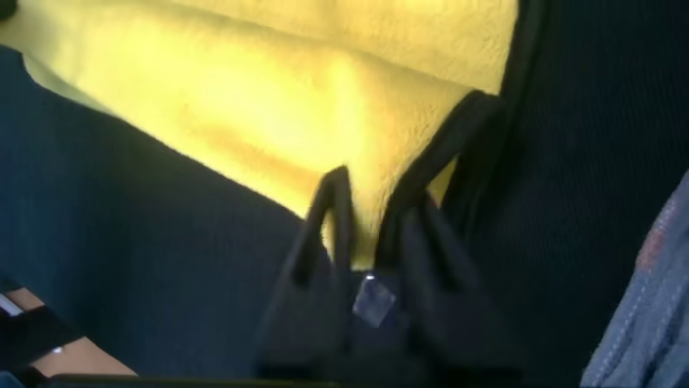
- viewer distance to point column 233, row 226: 22 cm
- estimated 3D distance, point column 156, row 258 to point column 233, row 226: 8 cm
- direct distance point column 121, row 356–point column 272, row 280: 18 cm
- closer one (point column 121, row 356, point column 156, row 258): Point column 156, row 258
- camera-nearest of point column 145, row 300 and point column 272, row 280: Point column 272, row 280
